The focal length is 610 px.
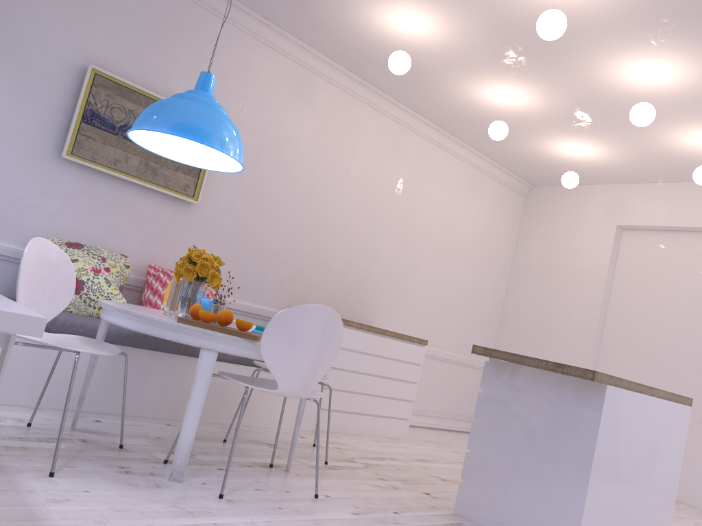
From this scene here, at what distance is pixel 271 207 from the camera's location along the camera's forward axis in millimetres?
4898

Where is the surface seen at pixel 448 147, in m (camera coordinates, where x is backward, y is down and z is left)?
(-6.22, -1.18, -0.99)

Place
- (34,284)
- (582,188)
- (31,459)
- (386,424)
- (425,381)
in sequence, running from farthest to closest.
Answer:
1. (582,188)
2. (425,381)
3. (386,424)
4. (34,284)
5. (31,459)

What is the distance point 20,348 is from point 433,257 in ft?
13.3

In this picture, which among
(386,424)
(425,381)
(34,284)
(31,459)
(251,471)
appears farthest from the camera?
(425,381)

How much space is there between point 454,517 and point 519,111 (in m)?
3.54

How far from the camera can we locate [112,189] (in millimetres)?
4073

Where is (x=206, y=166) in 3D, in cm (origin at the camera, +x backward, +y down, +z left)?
(-320, -51, 76)

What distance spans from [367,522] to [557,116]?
3.88 meters

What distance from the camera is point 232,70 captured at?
4.59 m

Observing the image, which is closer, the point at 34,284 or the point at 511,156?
the point at 34,284

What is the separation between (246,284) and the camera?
480cm

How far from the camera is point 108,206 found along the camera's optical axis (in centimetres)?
406

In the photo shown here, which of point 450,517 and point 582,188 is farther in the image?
point 582,188

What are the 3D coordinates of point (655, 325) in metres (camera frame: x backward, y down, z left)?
(-5.92, 0.61, -2.97)

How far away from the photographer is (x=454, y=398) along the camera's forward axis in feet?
21.7

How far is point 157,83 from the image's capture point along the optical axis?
4.22m

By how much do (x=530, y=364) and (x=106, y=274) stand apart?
98.8 inches

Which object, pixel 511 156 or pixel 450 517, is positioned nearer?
pixel 450 517

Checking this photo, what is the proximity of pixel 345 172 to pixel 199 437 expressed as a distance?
9.17ft

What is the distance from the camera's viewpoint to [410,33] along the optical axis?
14.3 ft

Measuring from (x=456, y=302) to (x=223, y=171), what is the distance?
3.90m

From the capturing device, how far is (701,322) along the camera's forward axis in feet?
18.5
